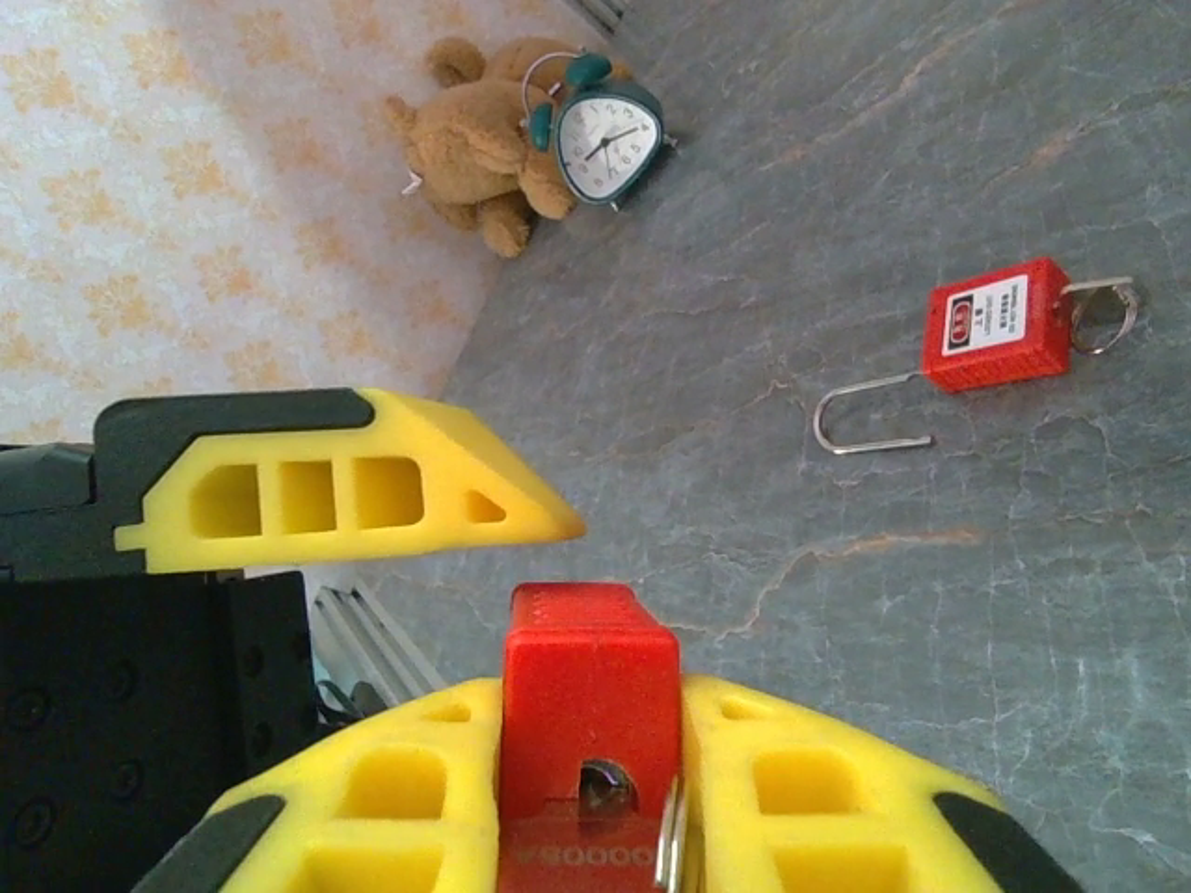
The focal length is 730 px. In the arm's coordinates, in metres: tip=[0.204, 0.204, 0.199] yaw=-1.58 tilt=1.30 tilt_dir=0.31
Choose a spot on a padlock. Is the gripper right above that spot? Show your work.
Padlock: at (1002, 326)
Going straight down, the gripper lands at: (605, 714)
Error right in the image ≈ 0.035 m
Error up in the image ≈ 0.163 m
Image right, in the arm's axes = (cos(yaw), sin(yaw)) = (cos(-1.58), sin(-1.58)) = (-0.009, -1.000)
Image up, in the arm's axes = (-sin(yaw), cos(yaw)) = (1.000, -0.009)
Move = error right × image right + error up × image up = 0.035 × (-0.009, -1.000) + 0.163 × (1.000, -0.009) = (0.163, -0.036) m
Goal = tip + move = (0.204, 0.204) + (0.163, -0.036) = (0.367, 0.168) m
Length of the move = √(0.163² + (-0.036)²) = 0.167 m
Lined up (within 0.02 m)? 0.167 ≥ 0.02, so no
